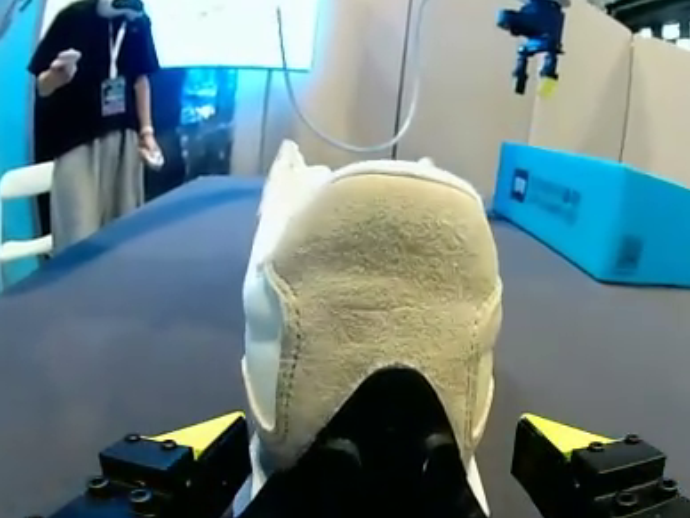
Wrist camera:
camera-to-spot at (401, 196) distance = 7 centimeters.
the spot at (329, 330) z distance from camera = 7 centimeters.
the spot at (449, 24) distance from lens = 158 centimeters.
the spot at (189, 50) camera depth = 147 centimeters.
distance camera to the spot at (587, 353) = 22 centimeters.
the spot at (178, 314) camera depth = 25 centimeters.
